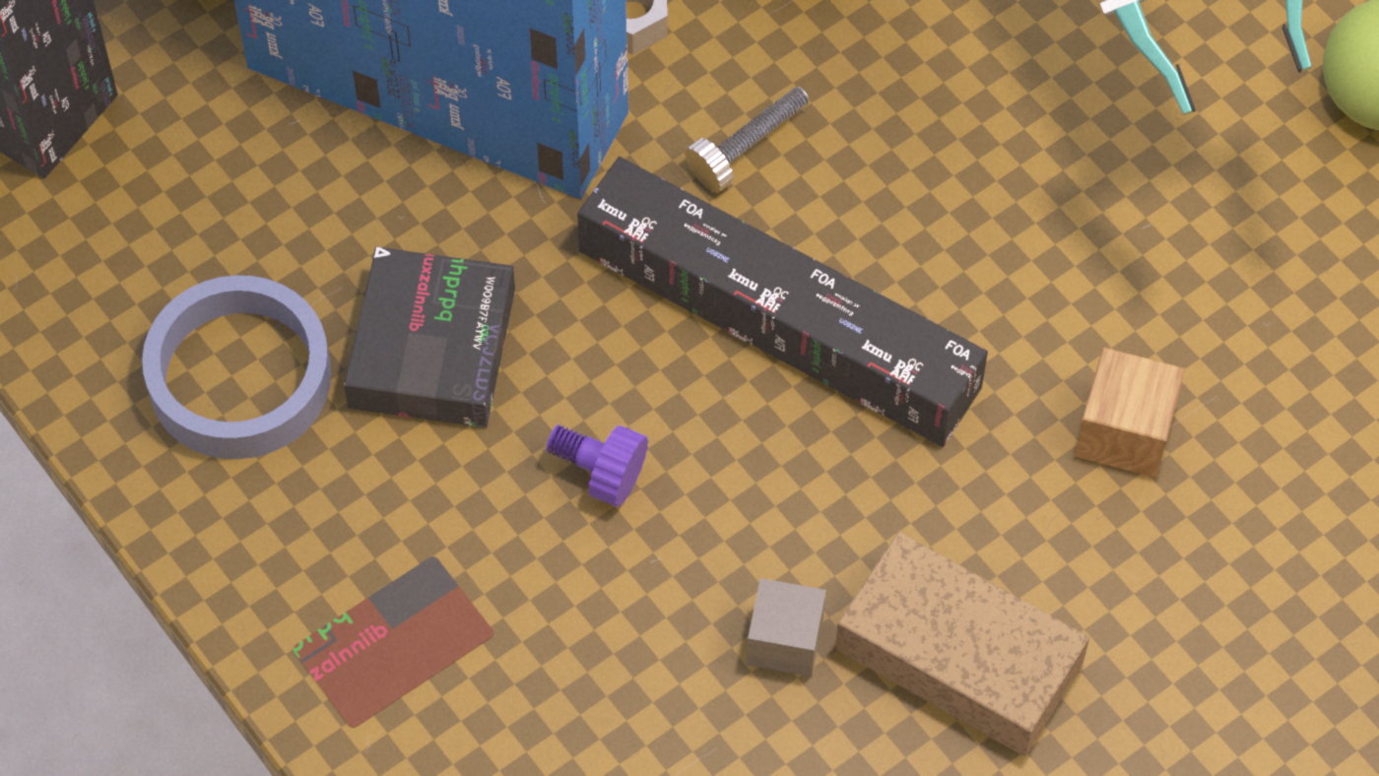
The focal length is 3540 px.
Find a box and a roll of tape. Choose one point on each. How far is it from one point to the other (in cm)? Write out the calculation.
Box: at (781, 300), depth ≈ 179.6 cm
Roll of tape: at (223, 303), depth ≈ 182.8 cm
Offset across the image ≈ 28.7 cm
Depth offset = 182.8 − 179.6 = 3.2 cm
Distance = √(offset across the image² + depth offset²) = √(28.7² + 3.2²) = 28.9 cm
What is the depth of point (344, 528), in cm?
178.2
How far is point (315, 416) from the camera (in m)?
1.808
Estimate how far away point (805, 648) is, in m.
1.717
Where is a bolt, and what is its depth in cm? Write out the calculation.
Position in the image: (604, 460)
Opposite edges: (549, 436), (638, 474)
Size in the image = √((638 − 549)² + (474 − 436)²) = 97 px
Physical size ≈ 4.9 cm
Depth = focal length × physical size / size in the image = 3540 × 4.9 / 97 = 178.8 cm
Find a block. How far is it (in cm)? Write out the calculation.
Position in the image: (786, 627)
Opposite edges: (778, 670), (793, 584)
Size in the image = √((793 − 778)² + (670 − 584)²) = 87 px
Physical size ≈ 4.4 cm
Depth = focal length × physical size / size in the image = 3540 × 4.4 / 87 = 179.0 cm
